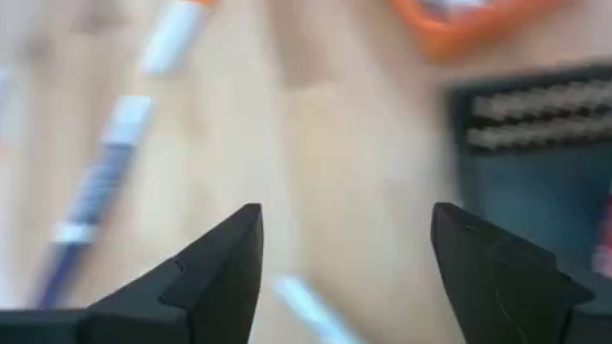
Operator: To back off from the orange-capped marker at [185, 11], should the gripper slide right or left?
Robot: right
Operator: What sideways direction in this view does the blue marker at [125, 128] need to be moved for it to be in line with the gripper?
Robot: right
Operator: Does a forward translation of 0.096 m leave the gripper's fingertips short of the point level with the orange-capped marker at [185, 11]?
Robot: Yes.
